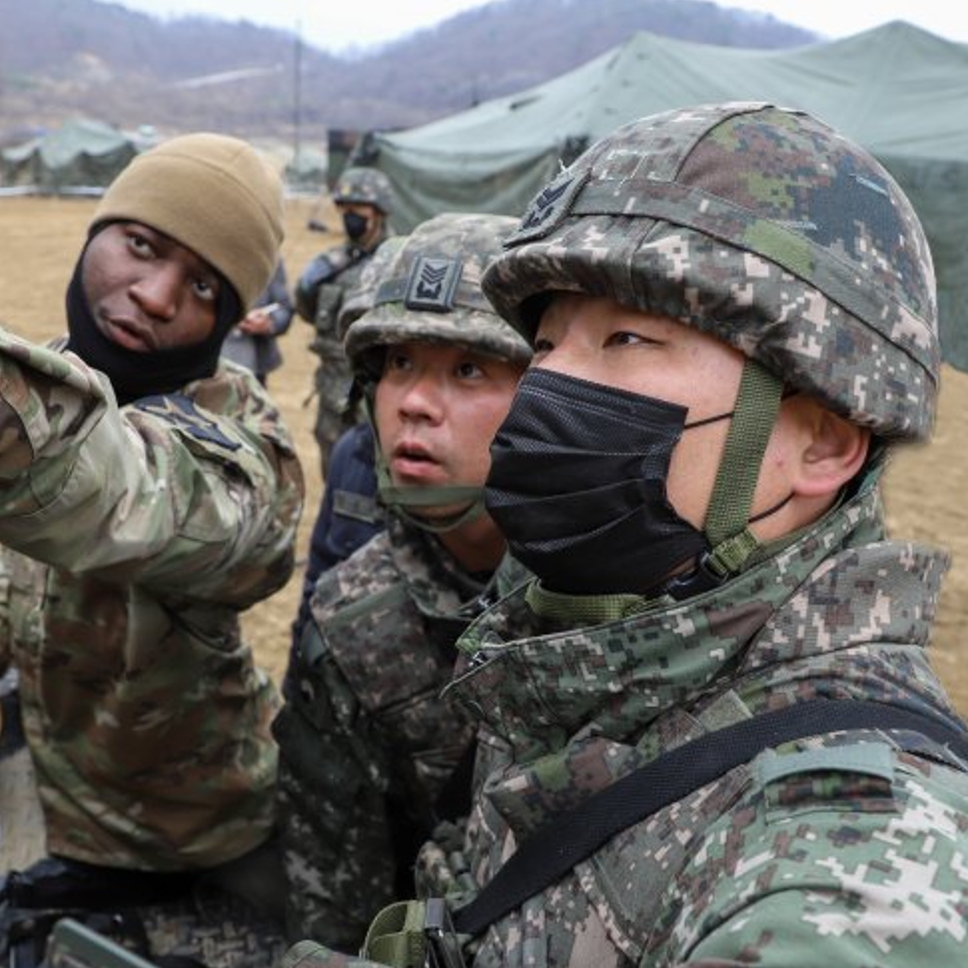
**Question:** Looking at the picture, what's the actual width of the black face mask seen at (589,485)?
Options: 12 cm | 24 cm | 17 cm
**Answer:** 17 cm

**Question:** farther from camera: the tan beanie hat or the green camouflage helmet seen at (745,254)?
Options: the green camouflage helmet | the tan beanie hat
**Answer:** the tan beanie hat

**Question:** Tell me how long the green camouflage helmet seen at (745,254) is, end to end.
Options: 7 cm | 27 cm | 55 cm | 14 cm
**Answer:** 27 cm

